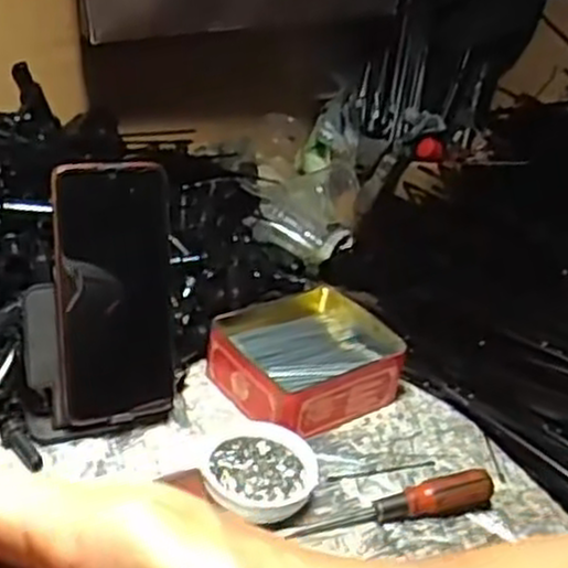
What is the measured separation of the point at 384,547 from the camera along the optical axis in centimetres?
52.9

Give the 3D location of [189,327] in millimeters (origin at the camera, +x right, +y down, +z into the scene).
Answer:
(-71, 32, 635)

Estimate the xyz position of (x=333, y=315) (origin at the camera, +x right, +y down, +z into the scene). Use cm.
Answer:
(4.1, 2.6, 70.2)

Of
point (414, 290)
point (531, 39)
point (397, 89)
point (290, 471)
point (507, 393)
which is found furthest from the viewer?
point (531, 39)

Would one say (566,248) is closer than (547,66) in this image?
Yes

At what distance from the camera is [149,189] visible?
557 mm

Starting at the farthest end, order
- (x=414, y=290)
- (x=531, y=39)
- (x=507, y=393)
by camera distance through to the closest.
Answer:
(x=531, y=39) → (x=414, y=290) → (x=507, y=393)

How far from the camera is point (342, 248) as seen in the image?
35.02 inches

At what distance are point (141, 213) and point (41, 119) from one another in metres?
0.268

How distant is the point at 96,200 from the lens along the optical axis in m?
0.541

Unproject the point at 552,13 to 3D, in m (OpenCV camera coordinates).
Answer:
(0.299, -0.302, 0.964)

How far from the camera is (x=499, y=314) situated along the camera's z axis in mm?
706

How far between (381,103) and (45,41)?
0.332 metres

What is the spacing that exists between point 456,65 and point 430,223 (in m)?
0.246

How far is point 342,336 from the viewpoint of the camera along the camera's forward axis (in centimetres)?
69.8

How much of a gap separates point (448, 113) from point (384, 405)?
1.371 feet

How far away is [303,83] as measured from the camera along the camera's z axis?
35.78 inches

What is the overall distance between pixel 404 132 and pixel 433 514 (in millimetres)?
426

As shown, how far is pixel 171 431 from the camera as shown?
1.940 ft

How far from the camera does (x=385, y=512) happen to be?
54.1 centimetres

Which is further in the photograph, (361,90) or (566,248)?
(361,90)

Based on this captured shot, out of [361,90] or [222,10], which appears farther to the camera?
[361,90]

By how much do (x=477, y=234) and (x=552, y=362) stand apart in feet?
0.427
